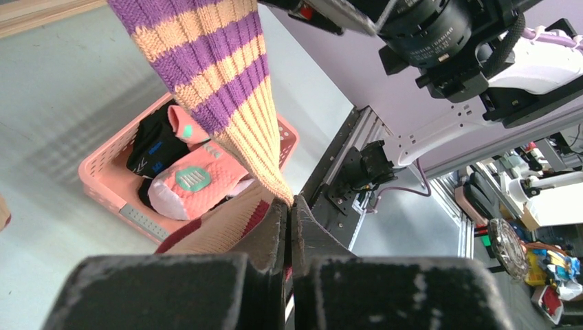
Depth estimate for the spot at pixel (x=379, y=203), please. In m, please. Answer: 0.765m.
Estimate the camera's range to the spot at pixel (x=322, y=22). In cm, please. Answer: 16.1cm.
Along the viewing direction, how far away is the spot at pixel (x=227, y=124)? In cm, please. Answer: 11.3cm.
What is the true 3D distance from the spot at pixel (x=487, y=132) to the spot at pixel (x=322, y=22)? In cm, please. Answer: 83.0cm.
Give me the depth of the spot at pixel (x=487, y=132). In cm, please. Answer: 80.7cm.
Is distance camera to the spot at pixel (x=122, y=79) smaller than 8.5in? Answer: No.
